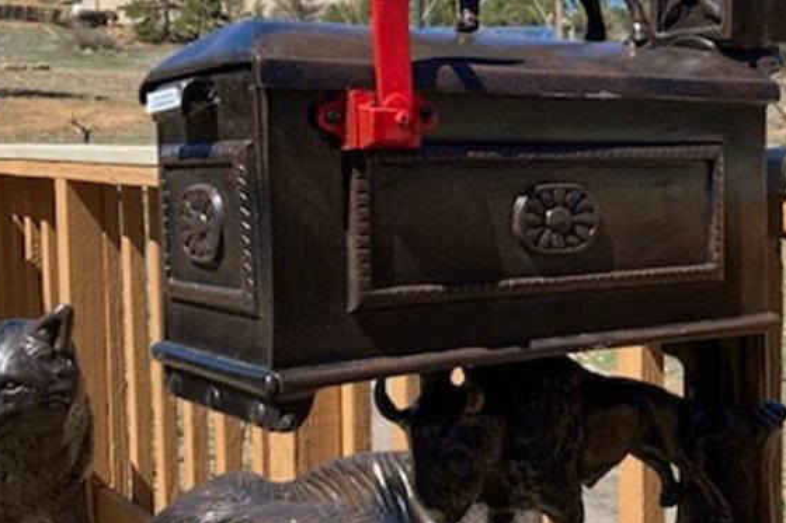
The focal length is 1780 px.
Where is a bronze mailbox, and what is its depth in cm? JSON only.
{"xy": [454, 209], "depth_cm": 141.2}
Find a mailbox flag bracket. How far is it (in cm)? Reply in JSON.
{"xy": [389, 27], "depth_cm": 136.4}
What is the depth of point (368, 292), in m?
1.379
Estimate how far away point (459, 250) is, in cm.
141.5
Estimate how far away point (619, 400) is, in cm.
158.2
